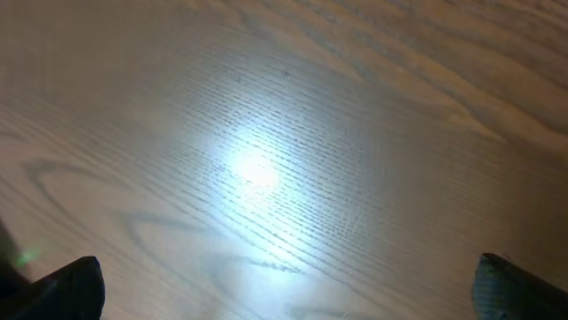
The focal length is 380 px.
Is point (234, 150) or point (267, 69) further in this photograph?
point (234, 150)

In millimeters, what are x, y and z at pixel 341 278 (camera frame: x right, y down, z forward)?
(51, 105, 335)

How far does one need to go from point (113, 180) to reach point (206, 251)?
0.112 m

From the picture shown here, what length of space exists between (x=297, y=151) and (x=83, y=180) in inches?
8.72

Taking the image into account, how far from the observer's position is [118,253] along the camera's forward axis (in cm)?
39.4

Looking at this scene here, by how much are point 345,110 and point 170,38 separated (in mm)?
149

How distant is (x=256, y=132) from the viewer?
0.305m

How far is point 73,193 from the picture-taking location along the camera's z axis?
38.0cm

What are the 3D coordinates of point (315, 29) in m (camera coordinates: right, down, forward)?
(0.023, -0.093, 0.264)

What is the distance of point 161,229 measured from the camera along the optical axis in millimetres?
367

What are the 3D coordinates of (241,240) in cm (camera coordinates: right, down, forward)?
(-3.9, 7.4, 34.8)

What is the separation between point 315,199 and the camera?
314 millimetres

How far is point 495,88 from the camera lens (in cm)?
24.9

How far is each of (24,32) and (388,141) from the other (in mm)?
326

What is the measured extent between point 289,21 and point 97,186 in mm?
247

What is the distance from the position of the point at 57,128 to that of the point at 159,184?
115mm

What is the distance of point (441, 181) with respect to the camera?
11.07 inches

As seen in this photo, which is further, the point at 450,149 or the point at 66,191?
the point at 66,191

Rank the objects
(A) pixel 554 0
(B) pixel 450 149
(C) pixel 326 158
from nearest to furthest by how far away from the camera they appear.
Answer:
(A) pixel 554 0
(B) pixel 450 149
(C) pixel 326 158

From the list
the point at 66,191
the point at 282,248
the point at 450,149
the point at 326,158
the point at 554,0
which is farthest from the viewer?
the point at 66,191

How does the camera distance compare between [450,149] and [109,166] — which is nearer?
[450,149]

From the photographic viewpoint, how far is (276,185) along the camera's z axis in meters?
0.318

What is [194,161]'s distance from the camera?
330 mm
